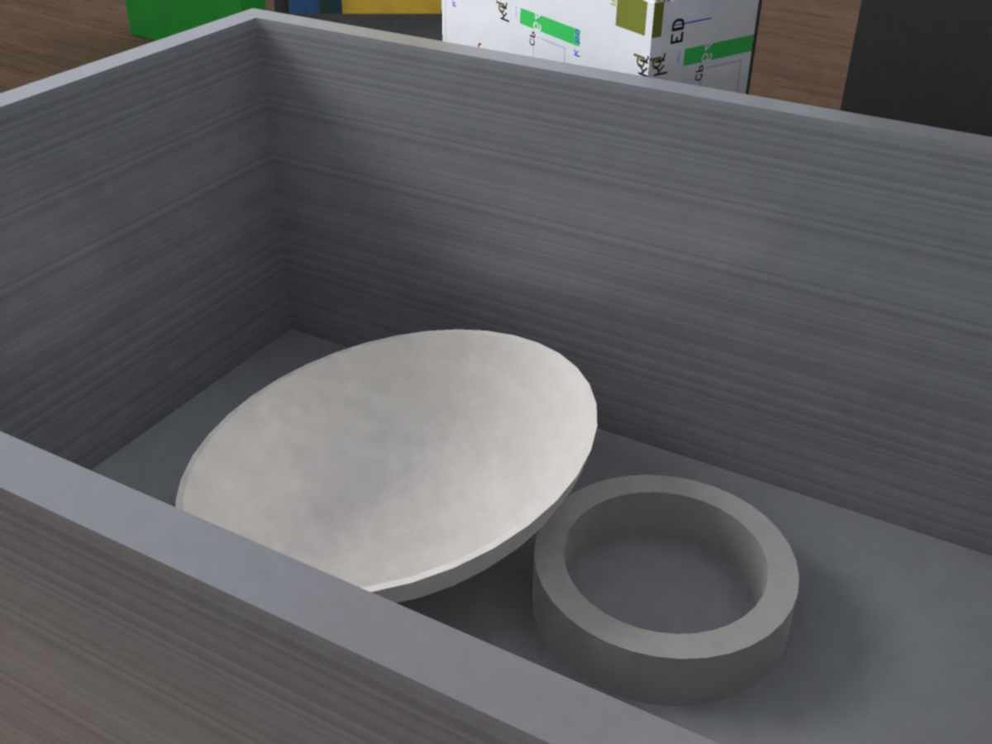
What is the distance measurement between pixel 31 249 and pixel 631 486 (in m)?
0.255

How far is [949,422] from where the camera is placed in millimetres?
412

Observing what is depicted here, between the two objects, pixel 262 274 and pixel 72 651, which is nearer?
pixel 72 651

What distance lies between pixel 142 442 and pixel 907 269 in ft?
1.114

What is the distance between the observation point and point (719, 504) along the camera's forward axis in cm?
42.0

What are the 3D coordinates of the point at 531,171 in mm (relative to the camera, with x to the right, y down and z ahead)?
(15, -86, 451)

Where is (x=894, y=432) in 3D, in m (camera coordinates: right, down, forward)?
(0.162, 0.025, 0.426)

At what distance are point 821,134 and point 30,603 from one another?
11.88 inches

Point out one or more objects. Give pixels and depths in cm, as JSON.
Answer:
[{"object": "bowl", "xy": [400, 458], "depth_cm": 46.5}]

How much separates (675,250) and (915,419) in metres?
0.117

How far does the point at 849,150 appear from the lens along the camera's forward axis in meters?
0.380

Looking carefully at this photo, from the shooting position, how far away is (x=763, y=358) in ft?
1.441

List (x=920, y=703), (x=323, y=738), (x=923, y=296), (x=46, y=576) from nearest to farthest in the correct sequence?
(x=323, y=738)
(x=46, y=576)
(x=920, y=703)
(x=923, y=296)

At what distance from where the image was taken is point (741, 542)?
16.29 inches

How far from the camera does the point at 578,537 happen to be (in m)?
0.419

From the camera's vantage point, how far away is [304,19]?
48.3 cm

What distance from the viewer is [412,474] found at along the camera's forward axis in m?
0.453

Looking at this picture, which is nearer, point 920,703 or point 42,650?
point 42,650
